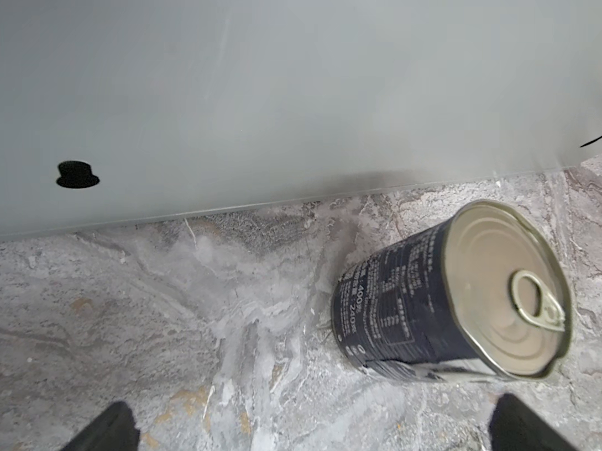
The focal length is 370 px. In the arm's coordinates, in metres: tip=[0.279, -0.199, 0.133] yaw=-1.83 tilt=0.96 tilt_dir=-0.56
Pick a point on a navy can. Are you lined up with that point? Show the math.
Navy can: at (453, 308)
Going straight down, the gripper lands at: (217, 407)
Gap right in the picture ~ 0.071 m
Gap up in the picture ~ 0.034 m
Picture right, in the arm's axes = (cos(yaw), sin(yaw)) = (cos(-1.83), sin(-1.83)) = (-0.256, -0.967)
Picture up, in the arm's axes = (-sin(yaw), cos(yaw)) = (0.967, -0.256)
Move = gap right * picture right + gap up * picture up = 0.071 * (-0.256, -0.967) + 0.034 * (0.967, -0.256) = (0.015, -0.077) m
Goal = tip + move = (0.279, -0.199) + (0.015, -0.077) = (0.294, -0.276) m
Distance to move = sqrt(0.015**2 + (-0.077)**2) = 0.078 m
Lined up (within 0.02 m)? 0.078 >= 0.02, so no
